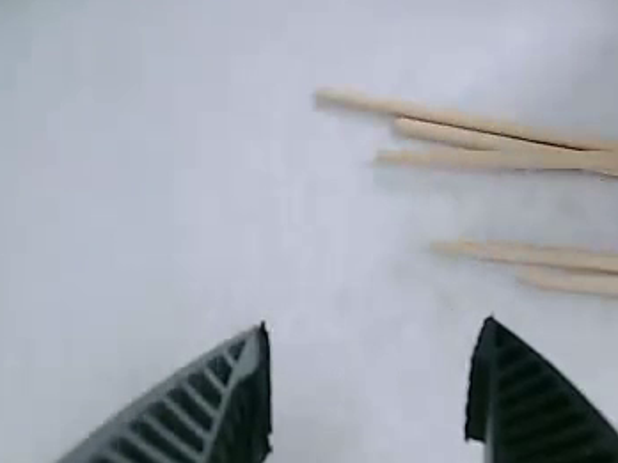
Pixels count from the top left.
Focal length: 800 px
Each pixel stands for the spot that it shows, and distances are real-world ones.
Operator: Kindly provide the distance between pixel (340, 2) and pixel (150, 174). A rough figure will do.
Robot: 4 inches
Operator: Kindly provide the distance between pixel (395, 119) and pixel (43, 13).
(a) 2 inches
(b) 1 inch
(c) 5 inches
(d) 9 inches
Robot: (d)
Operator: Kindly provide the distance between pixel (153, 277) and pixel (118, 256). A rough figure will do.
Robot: 1 inch
